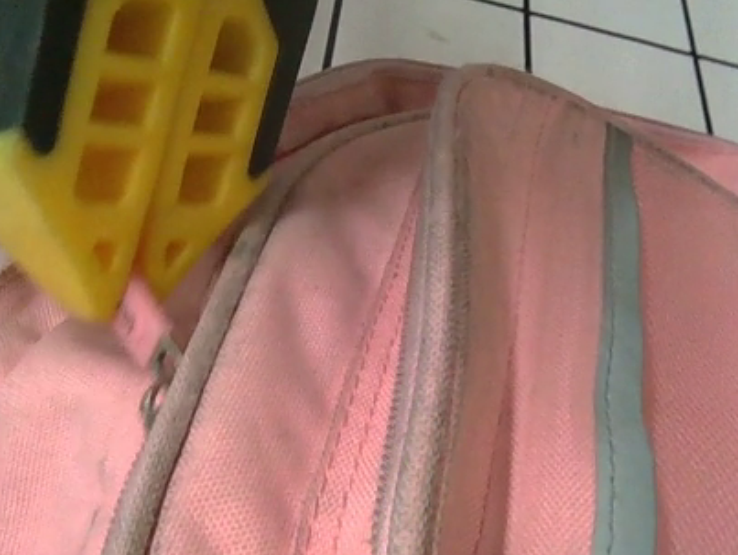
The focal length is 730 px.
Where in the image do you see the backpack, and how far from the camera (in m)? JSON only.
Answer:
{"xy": [416, 449], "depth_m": 0.086}

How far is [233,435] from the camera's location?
114 millimetres

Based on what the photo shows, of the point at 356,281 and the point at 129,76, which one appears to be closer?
the point at 129,76

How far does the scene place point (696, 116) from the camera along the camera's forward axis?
0.382 meters

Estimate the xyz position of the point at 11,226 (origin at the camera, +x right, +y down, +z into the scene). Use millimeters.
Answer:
(-60, -9, 124)

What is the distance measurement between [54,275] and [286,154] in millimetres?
64

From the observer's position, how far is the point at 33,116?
4.27 inches

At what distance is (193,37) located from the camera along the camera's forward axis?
0.405 feet

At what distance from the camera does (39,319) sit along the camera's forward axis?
15.4 cm

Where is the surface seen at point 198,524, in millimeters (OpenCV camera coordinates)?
(-25, 36, 104)

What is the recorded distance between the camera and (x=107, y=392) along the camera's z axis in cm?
13.5

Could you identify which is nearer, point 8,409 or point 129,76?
point 129,76

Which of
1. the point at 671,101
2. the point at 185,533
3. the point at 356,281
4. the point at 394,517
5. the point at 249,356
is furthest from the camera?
the point at 671,101

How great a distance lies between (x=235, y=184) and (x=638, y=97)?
0.983ft

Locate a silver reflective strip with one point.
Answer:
(623,374)

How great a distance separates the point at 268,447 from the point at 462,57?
0.295 metres

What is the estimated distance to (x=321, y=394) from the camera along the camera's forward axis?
0.411 feet

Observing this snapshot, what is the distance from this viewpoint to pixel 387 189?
167 millimetres

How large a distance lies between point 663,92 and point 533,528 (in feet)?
1.107
